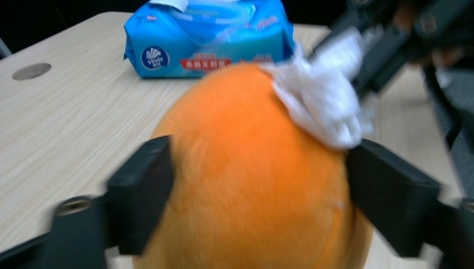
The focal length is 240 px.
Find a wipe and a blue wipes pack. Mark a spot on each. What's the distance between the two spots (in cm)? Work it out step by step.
Wipe: pixel (314, 92), depth: about 8.5 cm
Blue wipes pack: pixel (196, 37), depth: about 27.3 cm
Offset in the image plane: about 12.0 cm
Depth offset = 27.3 - 8.5 = 18.8 cm
Distance = sqrt(offset in the image plane^2 + depth offset^2) = sqrt(12.0^2 + 18.8^2) = 22.3 cm
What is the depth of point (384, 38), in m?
0.09
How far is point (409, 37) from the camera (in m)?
0.09
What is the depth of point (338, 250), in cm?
7.7
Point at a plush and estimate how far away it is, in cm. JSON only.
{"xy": [261, 213], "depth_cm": 7.2}
